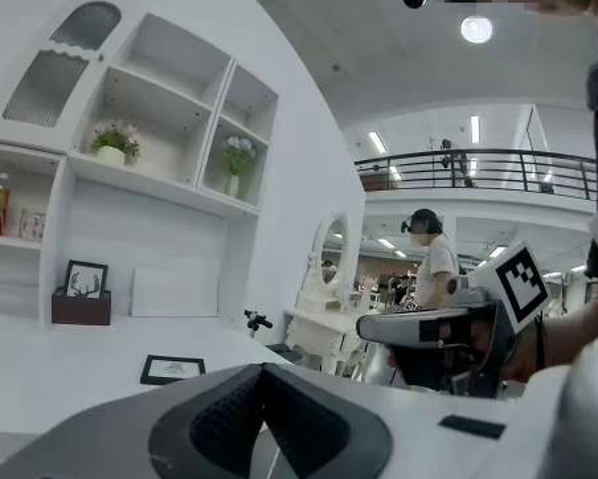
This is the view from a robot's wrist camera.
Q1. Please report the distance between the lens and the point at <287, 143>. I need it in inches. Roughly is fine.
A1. It's about 51 inches away.

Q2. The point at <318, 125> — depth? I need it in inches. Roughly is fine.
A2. 63 inches.

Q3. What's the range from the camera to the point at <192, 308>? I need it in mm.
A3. Looks like 785 millimeters.

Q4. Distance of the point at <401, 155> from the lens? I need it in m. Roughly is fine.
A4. That's 4.20 meters.

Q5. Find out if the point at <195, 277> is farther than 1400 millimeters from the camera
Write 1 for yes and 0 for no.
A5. 0

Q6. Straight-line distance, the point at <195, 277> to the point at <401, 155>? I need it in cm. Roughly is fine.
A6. My estimate is 480 centimeters.

